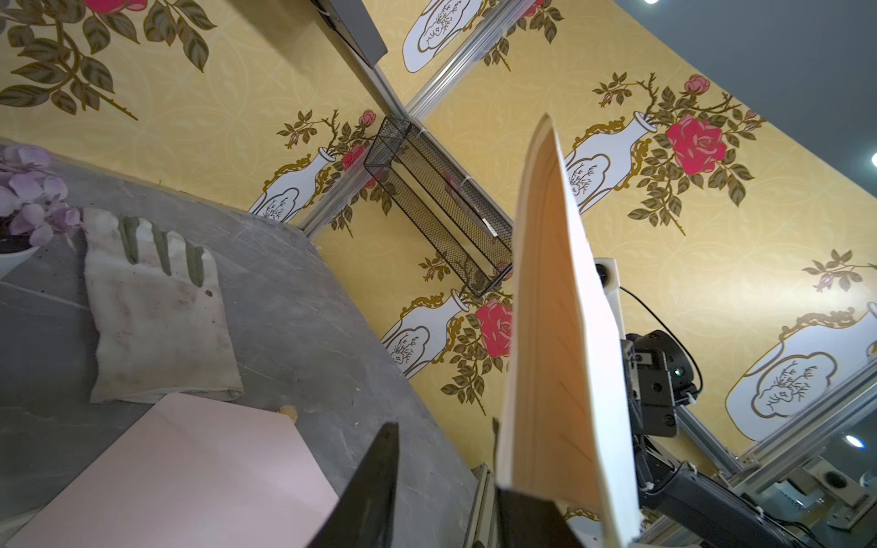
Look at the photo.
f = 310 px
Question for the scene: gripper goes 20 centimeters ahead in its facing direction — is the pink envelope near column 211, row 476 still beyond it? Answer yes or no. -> no
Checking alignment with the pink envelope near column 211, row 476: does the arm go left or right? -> left
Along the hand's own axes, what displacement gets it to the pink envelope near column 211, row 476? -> left by 21.1 centimeters, then down by 20.1 centimeters, then forward by 10.7 centimeters
